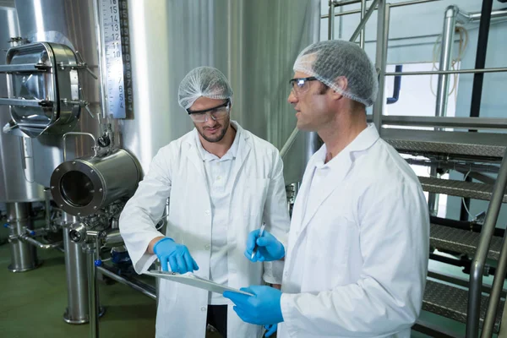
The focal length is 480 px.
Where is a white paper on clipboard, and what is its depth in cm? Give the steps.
Location: (193, 281)
Endpoints: (144, 272), (253, 295)
Size in the image = sqrt((253 - 144)**2 + (295 - 272)**2) = 111 px
True size ~ 29.8 cm
Distance from the camera = focal length * true size / size in the image = 480 * 29.8 / 111 = 128.9 cm
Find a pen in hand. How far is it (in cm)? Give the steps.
Location: (259, 236)
Endpoints: (251, 258), (264, 223)
Size in the image = sqrt((264 - 251)**2 + (258 - 223)**2) = 37 px
True size ~ 12.5 cm
Distance from the camera = focal length * true size / size in the image = 480 * 12.5 / 37 = 162.2 cm
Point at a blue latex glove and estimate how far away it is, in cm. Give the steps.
Location: (258, 305)
Endpoints: (224, 296), (280, 310)
Size in the image = sqrt((280 - 224)**2 + (310 - 296)**2) = 58 px
True size ~ 15.4 cm
Distance from the camera = focal length * true size / size in the image = 480 * 15.4 / 58 = 127.4 cm
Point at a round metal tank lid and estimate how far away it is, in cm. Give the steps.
Location: (78, 188)
Endpoints: (60, 164), (95, 211)
Size in the image = sqrt((95 - 60)**2 + (211 - 164)**2) = 59 px
True size ~ 25.3 cm
Distance from the camera = focal length * true size / size in the image = 480 * 25.3 / 59 = 205.8 cm
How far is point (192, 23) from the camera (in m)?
1.928
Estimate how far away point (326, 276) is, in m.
1.263
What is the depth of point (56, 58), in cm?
205.6
